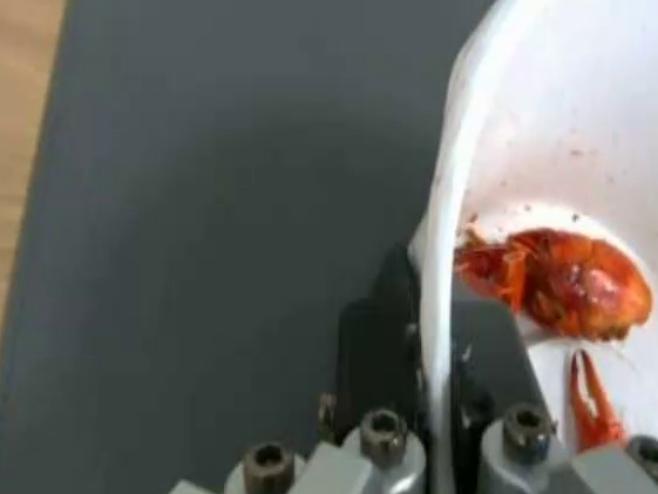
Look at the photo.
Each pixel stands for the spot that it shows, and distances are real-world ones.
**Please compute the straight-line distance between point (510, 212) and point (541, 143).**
Approximately 2.4 centimetres.

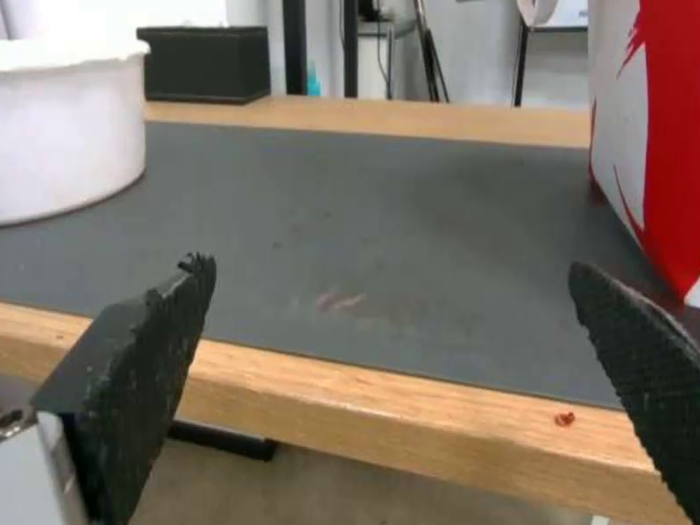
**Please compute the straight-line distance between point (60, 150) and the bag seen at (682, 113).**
Approximately 39.9 centimetres.

